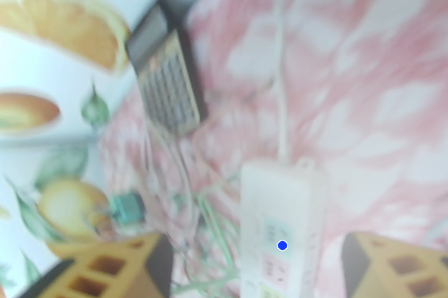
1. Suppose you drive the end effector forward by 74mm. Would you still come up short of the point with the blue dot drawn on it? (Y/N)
Y
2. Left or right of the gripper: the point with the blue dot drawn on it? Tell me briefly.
right
